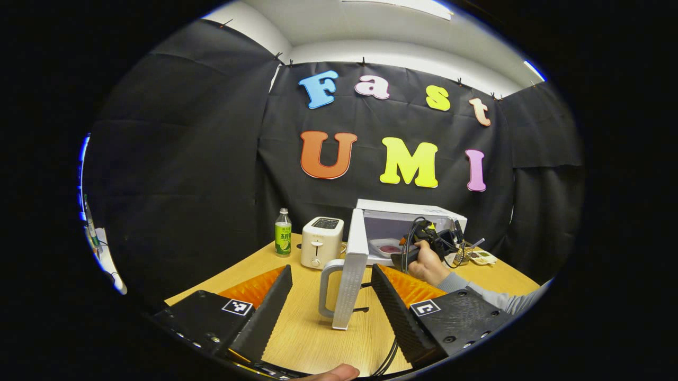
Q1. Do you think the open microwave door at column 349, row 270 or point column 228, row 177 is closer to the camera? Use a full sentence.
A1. Of the open microwave door at column 349, row 270 and point column 228, row 177, the shallower in depth is the open microwave door at column 349, row 270.

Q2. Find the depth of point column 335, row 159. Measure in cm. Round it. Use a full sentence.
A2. From the lens, point column 335, row 159 is about 90 cm away.

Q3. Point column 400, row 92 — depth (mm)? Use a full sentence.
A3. Seen from the camera, point column 400, row 92 lies at a depth of 850 mm.

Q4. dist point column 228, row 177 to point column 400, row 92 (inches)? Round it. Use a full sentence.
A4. Point column 228, row 177 and point column 400, row 92 are 46 in apart.

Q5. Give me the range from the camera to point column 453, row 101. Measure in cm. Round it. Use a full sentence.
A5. Point column 453, row 101 sits 80 cm from the camera.

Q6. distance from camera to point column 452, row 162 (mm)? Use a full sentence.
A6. Measured from the camera, point column 452, row 162 is 827 mm away.

